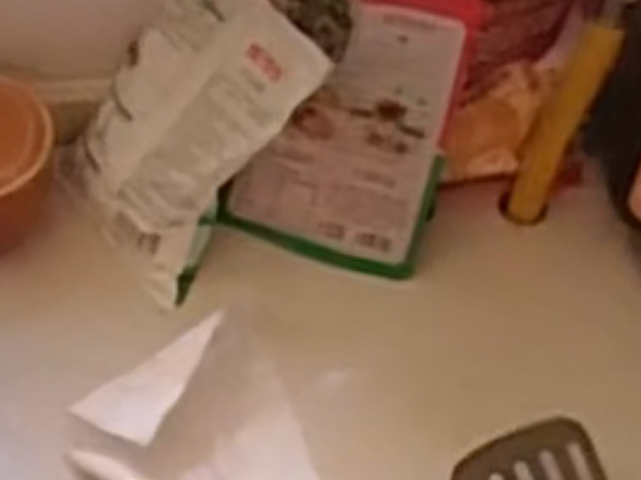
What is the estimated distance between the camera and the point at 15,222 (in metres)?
0.78

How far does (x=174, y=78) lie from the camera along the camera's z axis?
2.513 feet

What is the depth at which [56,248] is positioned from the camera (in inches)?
31.15

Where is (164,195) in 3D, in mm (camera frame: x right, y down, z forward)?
(-79, -23, 761)

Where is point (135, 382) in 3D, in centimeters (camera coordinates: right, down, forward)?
(-8.9, 6.9, 71.8)

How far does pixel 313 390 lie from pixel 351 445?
3.6 cm

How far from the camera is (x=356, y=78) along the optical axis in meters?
0.77

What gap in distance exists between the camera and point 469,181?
2.842 ft

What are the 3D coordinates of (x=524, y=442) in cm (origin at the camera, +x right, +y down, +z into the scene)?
(9.2, 9.3, 71.6)

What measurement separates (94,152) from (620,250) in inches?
11.29

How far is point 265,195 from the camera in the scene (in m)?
0.81

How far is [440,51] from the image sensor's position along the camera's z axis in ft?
2.45

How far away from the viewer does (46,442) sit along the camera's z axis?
736 millimetres

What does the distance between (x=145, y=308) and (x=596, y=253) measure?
9.68 inches

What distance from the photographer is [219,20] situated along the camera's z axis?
2.494ft

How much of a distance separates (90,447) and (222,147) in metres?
0.16
